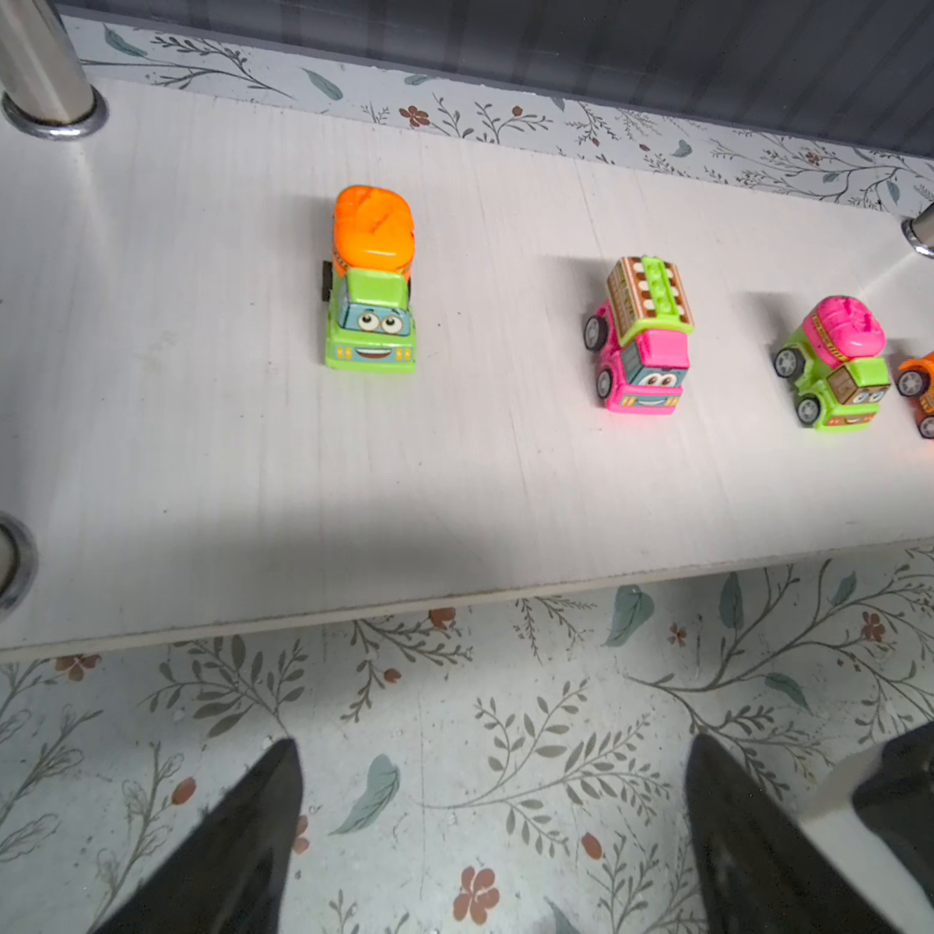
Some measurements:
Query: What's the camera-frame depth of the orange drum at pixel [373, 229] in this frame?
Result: Looking through the camera, the orange drum at pixel [373, 229] is about 0.162 m away.
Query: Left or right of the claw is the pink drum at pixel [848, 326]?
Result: To center on the pink drum at pixel [848, 326], the arm must translate right.
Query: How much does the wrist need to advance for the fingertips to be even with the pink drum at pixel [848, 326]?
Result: Depth-wise, along the approach, the pink drum at pixel [848, 326] lies in front of the fingers by 0.157 m.
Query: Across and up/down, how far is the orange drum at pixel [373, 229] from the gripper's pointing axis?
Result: In the tool frame, pointing the fingers straight at the orange drum at pixel [373, 229] calls for a shift of 0.035 m left and 0.076 m up.
